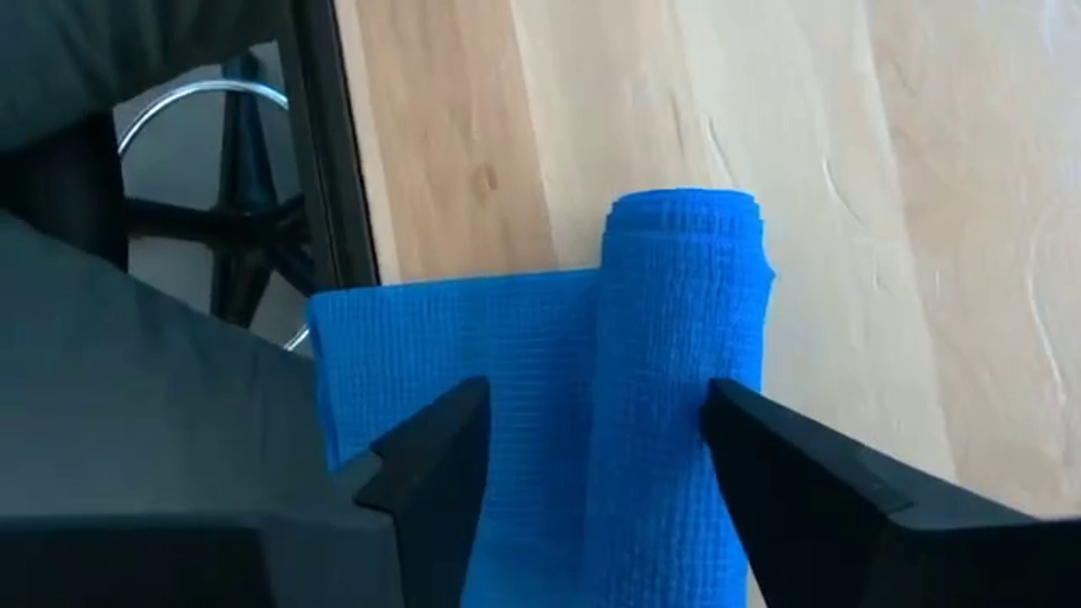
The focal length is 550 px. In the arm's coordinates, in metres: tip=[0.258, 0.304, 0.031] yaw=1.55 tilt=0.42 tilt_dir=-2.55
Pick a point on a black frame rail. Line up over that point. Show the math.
Black frame rail: pixel (331, 135)
Where the gripper would land: (612, 387)
Gap right in the picture ≈ -0.090 m
Gap up in the picture ≈ 0.068 m
Picture right, in the arm's axes = (cos(yaw), sin(yaw)) = (cos(1.55), sin(1.55)) = (0.021, 1.000)
Picture up, in the arm's axes = (-sin(yaw), cos(yaw)) = (-1.000, 0.021)
Move = gap right · picture right + gap up · picture up = -0.090 · (0.021, 1.000) + 0.068 · (-1.000, 0.021) = (-0.070, -0.089) m
Target = tip + move = (0.258, 0.304) + (-0.070, -0.089) = (0.188, 0.215) m
Length of the move = √((-0.070)² + (-0.089)²) = 0.113 m
Lined up before the move (within 0.02 m)? 0.113 ≥ 0.02, so no
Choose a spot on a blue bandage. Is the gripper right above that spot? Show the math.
Blue bandage: pixel (634, 439)
Where the gripper would land: (612, 387)
Gap right in the picture ≈ 0.005 m
Gap up in the picture ≈ -0.011 m
Picture right, in the arm's axes = (cos(yaw), sin(yaw)) = (cos(1.55), sin(1.55)) = (0.021, 1.000)
Picture up, in the arm's axes = (-sin(yaw), cos(yaw)) = (-1.000, 0.021)
Move = gap right · picture right + gap up · picture up = 0.005 · (0.021, 1.000) + (-0.011) · (-1.000, 0.021) = (0.011, 0.005) m
Target = tip + move = (0.258, 0.304) + (0.011, 0.005) = (0.269, 0.309) m
Length of the move = √(0.011² + 0.005²) = 0.012 m
Lined up (within 0.02 m)? 0.012 < 0.02, so yes
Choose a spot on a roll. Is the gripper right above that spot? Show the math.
Roll: pixel (679, 355)
Where the gripper would land: (612, 387)
Gap right in the picture ≈ 0.014 m
Gap up in the picture ≈ 0.007 m
Picture right, in the arm's axes = (cos(yaw), sin(yaw)) = (cos(1.55), sin(1.55)) = (0.021, 1.000)
Picture up, in the arm's axes = (-sin(yaw), cos(yaw)) = (-1.000, 0.021)
Move = gap right · picture right + gap up · picture up = 0.014 · (0.021, 1.000) + 0.007 · (-1.000, 0.021) = (-0.007, 0.014) m
Target = tip + move = (0.258, 0.304) + (-0.007, 0.014) = (0.251, 0.318) m
Length of the move = √((-0.007)² + 0.014²) = 0.016 m
Lined up (within 0.02 m)? 0.016 < 0.02, so yes
